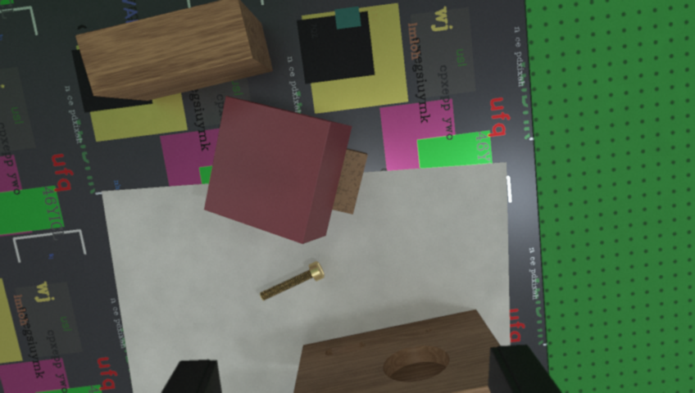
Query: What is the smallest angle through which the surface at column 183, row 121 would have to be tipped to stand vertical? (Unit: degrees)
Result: 90
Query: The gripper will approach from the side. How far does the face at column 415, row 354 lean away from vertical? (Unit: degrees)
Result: 85
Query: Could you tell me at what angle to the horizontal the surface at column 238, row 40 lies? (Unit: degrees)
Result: 0
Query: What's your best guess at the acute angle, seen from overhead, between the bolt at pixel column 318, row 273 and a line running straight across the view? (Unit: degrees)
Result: 26
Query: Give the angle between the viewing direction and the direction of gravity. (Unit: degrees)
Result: 9
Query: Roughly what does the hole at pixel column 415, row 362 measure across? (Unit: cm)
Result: 4.7
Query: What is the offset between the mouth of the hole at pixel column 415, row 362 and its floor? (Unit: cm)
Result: 1.3
